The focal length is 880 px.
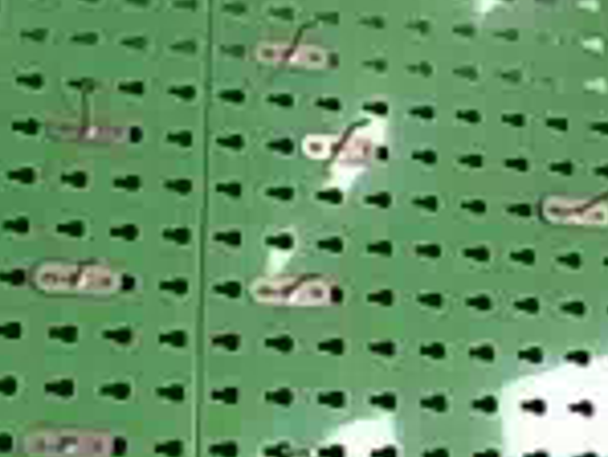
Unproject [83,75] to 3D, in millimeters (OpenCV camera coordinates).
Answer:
(-218, -150, 855)

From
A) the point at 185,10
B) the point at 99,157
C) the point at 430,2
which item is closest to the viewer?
the point at 99,157

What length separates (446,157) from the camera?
918 mm

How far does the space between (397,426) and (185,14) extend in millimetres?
459

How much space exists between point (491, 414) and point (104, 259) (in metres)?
0.393

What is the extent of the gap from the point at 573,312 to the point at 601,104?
0.232 m

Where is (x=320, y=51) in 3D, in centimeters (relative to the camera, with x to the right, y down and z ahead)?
(1.4, -18.3, 92.3)

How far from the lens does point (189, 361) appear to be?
79.5 cm

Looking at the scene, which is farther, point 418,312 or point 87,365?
point 418,312

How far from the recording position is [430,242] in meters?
0.883

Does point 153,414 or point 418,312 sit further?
point 418,312

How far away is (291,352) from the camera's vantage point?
81.8 cm

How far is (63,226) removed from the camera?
2.656ft

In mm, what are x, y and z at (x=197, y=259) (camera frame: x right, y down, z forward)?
(-102, 29, 826)

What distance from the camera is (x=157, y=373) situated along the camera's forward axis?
30.89 inches

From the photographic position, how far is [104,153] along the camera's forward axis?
837 millimetres

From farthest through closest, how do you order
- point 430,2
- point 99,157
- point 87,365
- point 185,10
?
1. point 430,2
2. point 185,10
3. point 99,157
4. point 87,365

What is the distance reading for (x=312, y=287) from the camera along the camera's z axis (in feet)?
2.764

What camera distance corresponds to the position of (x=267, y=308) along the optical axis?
826 millimetres

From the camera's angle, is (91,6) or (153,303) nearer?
(153,303)

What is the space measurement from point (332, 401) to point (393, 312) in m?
0.104

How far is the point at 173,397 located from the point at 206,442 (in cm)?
5.2

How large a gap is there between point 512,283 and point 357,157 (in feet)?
0.647
